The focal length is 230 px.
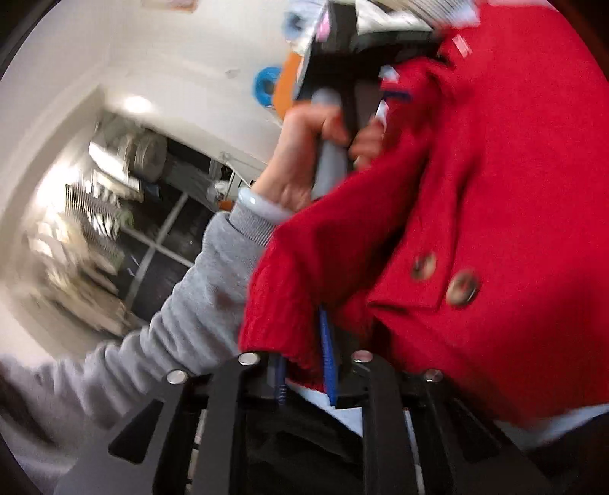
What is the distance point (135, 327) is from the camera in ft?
6.02

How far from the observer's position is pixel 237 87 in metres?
1.43

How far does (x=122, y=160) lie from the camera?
146.1 centimetres

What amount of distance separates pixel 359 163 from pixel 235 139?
1545mm

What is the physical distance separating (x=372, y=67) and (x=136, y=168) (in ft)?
8.70

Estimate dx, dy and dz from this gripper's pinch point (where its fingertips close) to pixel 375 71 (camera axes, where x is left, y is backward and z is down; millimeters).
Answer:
(-59, -13, -187)

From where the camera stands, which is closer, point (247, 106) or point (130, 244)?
point (247, 106)

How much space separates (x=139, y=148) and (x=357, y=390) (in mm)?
2716

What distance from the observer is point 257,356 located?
0.08 metres

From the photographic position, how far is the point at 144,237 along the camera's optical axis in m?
2.27

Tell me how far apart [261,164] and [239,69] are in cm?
79.2

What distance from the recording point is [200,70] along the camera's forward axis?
51.21 inches

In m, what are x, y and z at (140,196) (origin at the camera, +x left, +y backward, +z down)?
(1.736, -1.976, -0.597)

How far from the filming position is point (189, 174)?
257.5 cm

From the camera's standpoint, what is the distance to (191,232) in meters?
2.59

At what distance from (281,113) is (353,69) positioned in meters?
1.24

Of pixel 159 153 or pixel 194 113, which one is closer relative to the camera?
pixel 194 113

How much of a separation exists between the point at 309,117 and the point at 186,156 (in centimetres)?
296.6

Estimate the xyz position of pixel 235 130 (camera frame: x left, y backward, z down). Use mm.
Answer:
(487, -1443, -874)

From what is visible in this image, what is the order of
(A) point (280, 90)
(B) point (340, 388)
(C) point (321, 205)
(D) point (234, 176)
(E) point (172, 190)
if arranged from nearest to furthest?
1. (B) point (340, 388)
2. (C) point (321, 205)
3. (A) point (280, 90)
4. (D) point (234, 176)
5. (E) point (172, 190)

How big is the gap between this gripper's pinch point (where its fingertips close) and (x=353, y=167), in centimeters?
12.2

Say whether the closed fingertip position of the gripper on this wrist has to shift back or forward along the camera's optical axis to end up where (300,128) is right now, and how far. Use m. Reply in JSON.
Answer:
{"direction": "forward", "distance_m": 0.037}

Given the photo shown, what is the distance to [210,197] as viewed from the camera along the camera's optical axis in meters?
2.57

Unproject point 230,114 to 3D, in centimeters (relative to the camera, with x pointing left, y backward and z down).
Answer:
(54.1, -143.6, -102.7)

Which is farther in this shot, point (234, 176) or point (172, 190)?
point (172, 190)

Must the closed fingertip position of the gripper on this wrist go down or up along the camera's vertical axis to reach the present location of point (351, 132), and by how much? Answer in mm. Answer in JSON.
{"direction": "up", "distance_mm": 136}

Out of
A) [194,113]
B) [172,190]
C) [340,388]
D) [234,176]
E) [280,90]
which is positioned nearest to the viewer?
[340,388]
